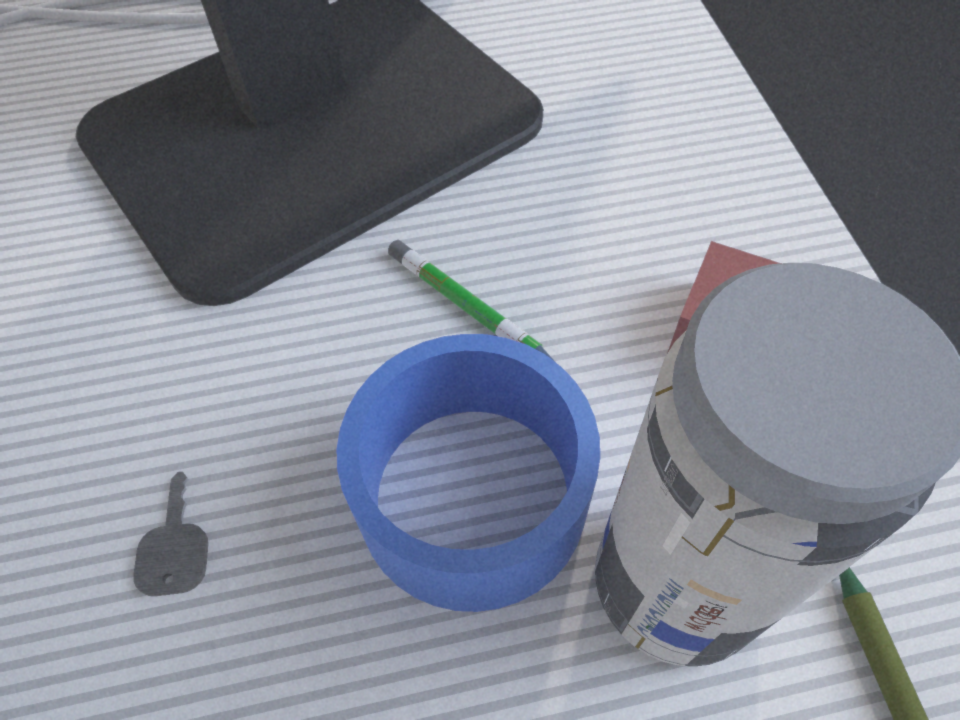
Q1. What depth does the camera see the jar @ (x=774, y=456) at? Answer in inches.
A1. 5.5 inches

Q2. The key @ (x=172, y=550) or the pen @ (x=461, y=296), farther from camera?
A2. the pen

Q3. the depth at point (x=347, y=64)? Answer in inches.
A3. 17.0 inches

Q4. Can you measure point (x=365, y=568) to point (x=602, y=86)? Answer in inches.
A4. 11.9 inches

Q5. Would you say point (x=231, y=410) lies more than 6.7 inches from where the camera is? Write 1 for yes and 0 for no.
A5. 1

Q6. In the actual world, the pen @ (x=461, y=296) is how far from the key @ (x=172, y=550)? Answer in inches.
A6. 6.3 inches

Q7. How much further away from here is point (x=477, y=591) than point (x=791, y=288)? Answer in inches.
A7. 3.6 inches

Q8. Point (x=365, y=568) or point (x=602, y=86): which one is nearer the camera?
A8. point (x=365, y=568)

